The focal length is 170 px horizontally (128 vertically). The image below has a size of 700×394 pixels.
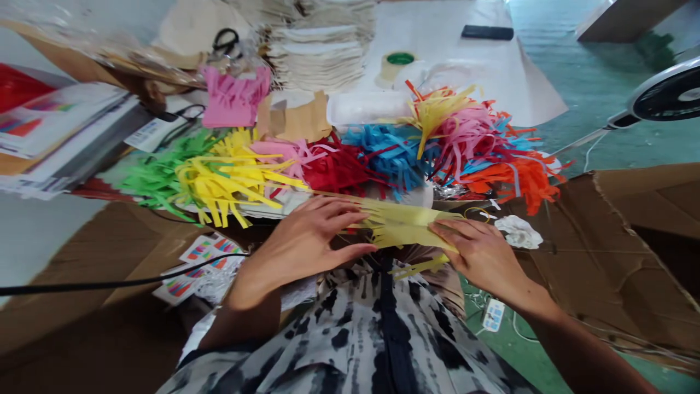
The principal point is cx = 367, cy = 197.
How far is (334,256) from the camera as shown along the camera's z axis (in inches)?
8.06

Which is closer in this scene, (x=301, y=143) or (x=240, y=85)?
(x=301, y=143)

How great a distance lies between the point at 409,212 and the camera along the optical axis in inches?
13.61

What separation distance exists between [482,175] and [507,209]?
1.205 feet

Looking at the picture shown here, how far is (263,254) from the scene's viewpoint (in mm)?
190

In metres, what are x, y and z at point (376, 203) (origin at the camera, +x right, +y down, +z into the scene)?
(0.019, 0.016, 0.351)

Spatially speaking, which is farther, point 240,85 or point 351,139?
point 240,85

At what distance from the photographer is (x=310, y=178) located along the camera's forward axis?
0.367 metres

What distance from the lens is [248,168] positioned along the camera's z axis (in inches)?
14.77

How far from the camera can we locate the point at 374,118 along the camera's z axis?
0.440 metres

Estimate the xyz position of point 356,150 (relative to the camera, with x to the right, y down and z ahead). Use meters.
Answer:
(-0.024, -0.129, 0.354)

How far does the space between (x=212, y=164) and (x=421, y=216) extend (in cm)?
46.3

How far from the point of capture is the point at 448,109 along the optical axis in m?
0.315

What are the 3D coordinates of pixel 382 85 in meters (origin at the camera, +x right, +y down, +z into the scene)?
(0.043, -0.435, 0.501)

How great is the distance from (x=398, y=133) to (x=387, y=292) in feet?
1.568

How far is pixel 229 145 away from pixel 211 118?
12.2 centimetres

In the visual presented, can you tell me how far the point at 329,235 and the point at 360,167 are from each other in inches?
7.74

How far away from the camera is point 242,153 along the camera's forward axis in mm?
378

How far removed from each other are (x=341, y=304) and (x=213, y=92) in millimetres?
781

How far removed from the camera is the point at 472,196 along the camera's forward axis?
968mm
